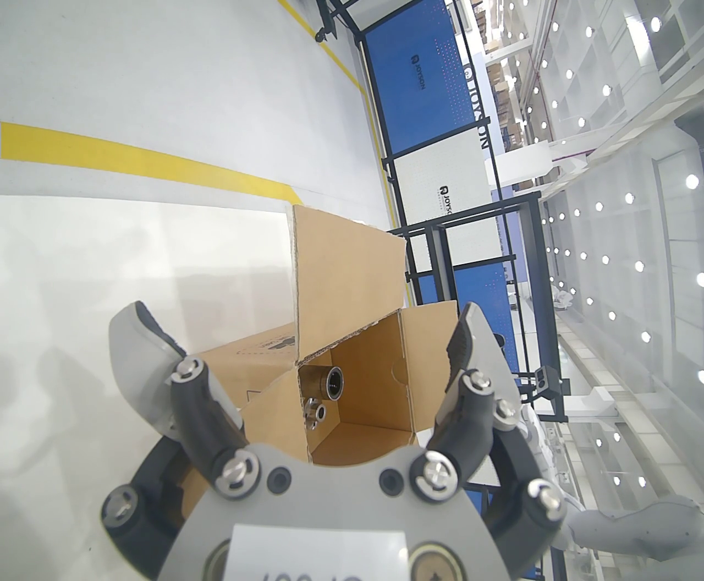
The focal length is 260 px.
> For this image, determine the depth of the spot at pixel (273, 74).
approximately 1.54 m
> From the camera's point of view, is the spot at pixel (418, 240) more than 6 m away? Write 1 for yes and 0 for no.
0
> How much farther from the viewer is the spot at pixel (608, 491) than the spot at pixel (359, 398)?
approximately 2.95 m
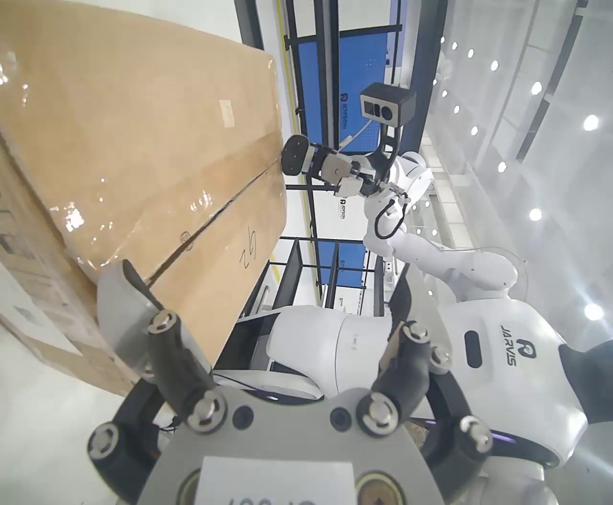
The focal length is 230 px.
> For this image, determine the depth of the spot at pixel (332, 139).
approximately 1.03 m
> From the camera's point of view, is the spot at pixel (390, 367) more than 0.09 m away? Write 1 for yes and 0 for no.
0
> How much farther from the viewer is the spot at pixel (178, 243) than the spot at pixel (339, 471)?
approximately 0.09 m
